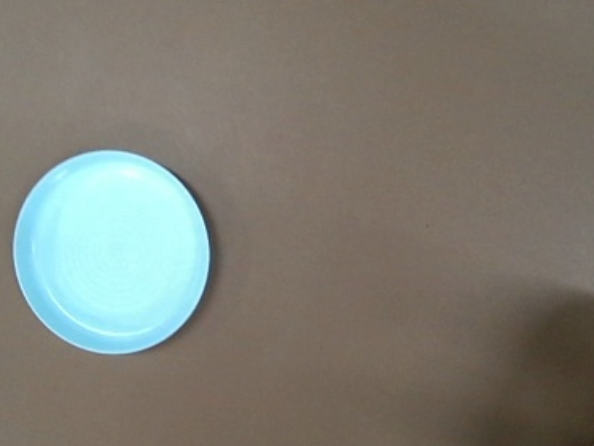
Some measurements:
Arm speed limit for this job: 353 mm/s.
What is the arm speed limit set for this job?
353 mm/s

Tell me if the spot at [174, 254] is beyond 100 cm from the camera. Return a boolean.
false

camera to the spot at [468, 164] distance pls
In centimeters, please. A rough figure will do. Answer in a sentence.
The spot at [468, 164] appears at a camera distance of 55 cm.

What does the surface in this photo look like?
Plain, smooth and brown

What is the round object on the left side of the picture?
A light blue plate

Camera-to-blue plate at [113, 276] range (centimeters)? A rough figure will do. Answer in a sentence.
Relative to the camera, the blue plate at [113, 276] sits at a depth of 56 cm.

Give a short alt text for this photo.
Light blue plate on a brown surface

